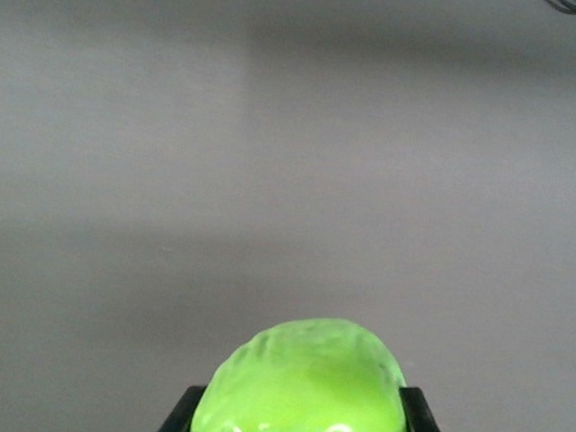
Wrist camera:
I wonder if the spot at pixel <512, 307> is further away from the camera than the spot at pixel <318, 378>. Yes
If you measured from the camera, would the spot at pixel <572, 70> or the spot at pixel <30, 284> be closer? The spot at pixel <572, 70>
How far back from the lens is the spot at pixel <349, 363> (centimetres)? Roughly 13.1 cm
